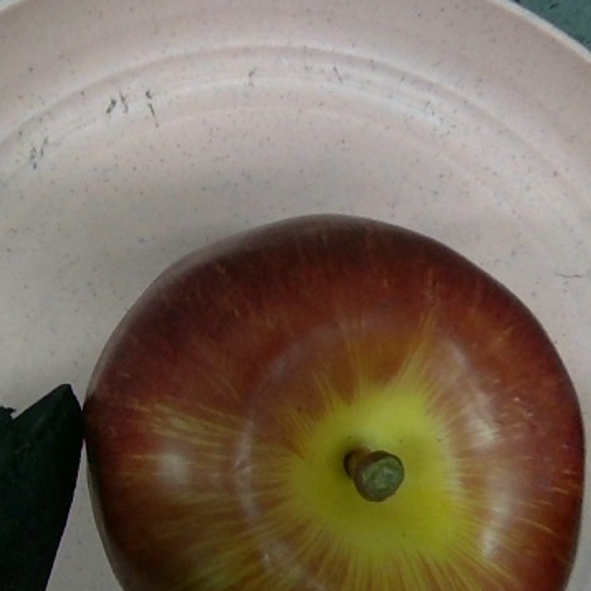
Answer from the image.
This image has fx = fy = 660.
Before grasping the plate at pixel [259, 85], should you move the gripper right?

No.

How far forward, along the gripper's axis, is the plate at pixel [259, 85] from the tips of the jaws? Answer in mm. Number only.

90

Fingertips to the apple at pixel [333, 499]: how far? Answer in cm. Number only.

2.2

